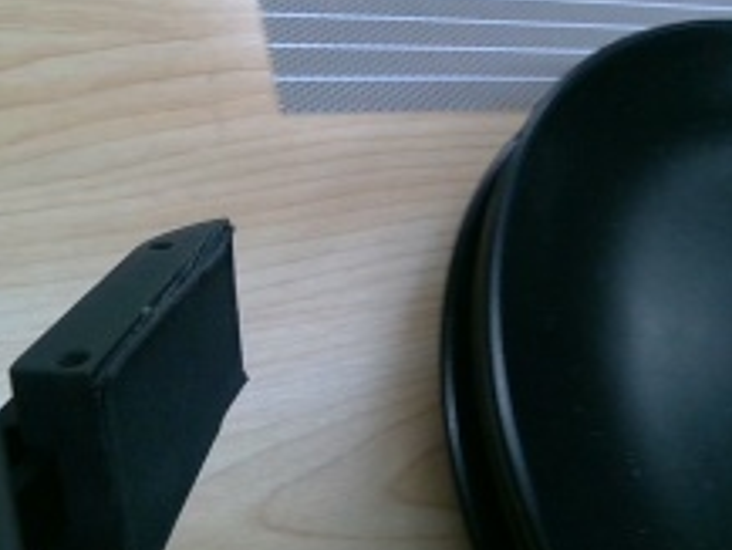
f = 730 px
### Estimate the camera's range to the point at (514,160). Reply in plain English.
Roughly 15.8 centimetres.

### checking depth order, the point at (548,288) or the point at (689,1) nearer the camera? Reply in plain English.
Pretty sure it's the point at (548,288).

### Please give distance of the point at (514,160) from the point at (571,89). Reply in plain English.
Somewhere around 2.7 centimetres.

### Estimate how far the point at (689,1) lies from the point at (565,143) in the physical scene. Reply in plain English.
roughly 15.4 centimetres

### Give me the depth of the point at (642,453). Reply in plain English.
Around 16.6 centimetres.

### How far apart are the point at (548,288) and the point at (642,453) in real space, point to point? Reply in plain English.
4.4 centimetres or so.

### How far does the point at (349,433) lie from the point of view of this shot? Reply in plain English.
It's 16.8 centimetres away.

